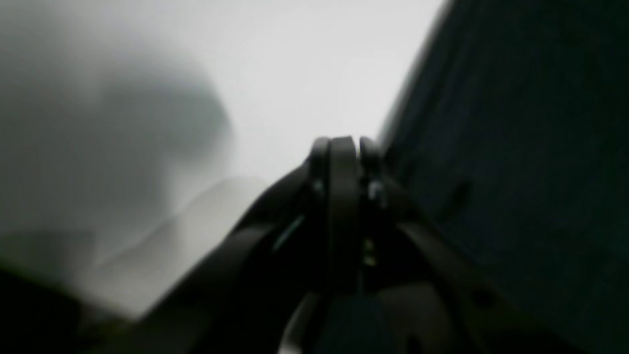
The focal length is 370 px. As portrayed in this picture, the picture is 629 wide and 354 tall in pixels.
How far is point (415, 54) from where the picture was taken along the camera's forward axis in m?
0.187

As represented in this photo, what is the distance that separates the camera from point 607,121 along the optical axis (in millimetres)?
191

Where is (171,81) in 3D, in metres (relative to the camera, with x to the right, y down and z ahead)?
(-0.070, -0.047, 0.183)

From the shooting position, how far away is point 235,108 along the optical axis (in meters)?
0.183

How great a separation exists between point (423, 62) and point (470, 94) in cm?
3.1

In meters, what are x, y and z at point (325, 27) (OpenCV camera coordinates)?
(0.006, -0.078, 0.187)

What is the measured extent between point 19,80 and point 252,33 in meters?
0.113

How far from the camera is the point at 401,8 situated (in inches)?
7.42

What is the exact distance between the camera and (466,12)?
0.189 m

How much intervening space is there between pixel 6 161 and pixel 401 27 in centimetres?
20.3

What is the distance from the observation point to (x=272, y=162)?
181 mm

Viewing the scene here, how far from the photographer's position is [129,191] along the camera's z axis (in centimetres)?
17.9

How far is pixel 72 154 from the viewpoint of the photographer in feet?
0.591

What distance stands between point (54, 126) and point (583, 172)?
0.893 feet

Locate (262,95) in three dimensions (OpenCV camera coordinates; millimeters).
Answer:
(-26, -41, 184)

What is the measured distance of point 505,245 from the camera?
18.6 centimetres

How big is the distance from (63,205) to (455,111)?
19.7 cm

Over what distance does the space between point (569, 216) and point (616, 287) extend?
48 millimetres
